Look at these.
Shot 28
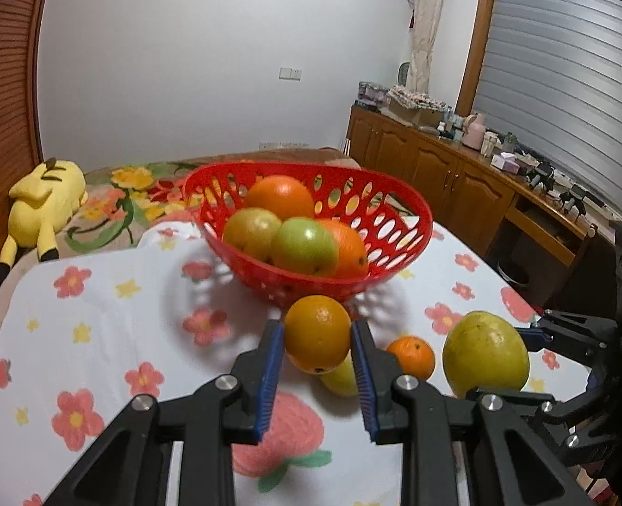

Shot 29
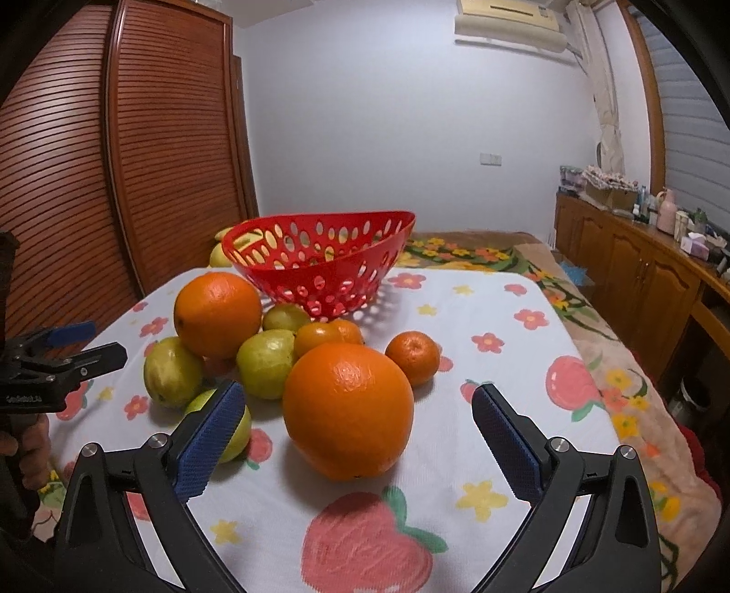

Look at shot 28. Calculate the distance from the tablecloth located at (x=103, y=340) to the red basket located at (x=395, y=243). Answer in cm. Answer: ~31.8 centimeters
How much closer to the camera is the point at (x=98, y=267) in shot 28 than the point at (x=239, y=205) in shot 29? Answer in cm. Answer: 102.1 centimeters
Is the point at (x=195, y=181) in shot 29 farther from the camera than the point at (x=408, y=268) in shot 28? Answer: yes
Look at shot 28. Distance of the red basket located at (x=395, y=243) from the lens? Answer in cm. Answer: ~30.6 centimeters
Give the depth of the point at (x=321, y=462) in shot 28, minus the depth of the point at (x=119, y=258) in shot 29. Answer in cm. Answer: -51.3 centimeters
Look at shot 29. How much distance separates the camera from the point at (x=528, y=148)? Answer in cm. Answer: ~162.9 centimeters
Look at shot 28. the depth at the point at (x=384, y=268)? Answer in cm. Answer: ~29.0 centimeters
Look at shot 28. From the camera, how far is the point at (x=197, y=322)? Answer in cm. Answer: ~24.9 centimeters
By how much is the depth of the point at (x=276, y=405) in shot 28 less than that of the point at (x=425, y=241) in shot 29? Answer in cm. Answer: 120.1 centimeters
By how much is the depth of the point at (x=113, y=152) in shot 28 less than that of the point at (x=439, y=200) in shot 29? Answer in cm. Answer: 43.7 centimeters
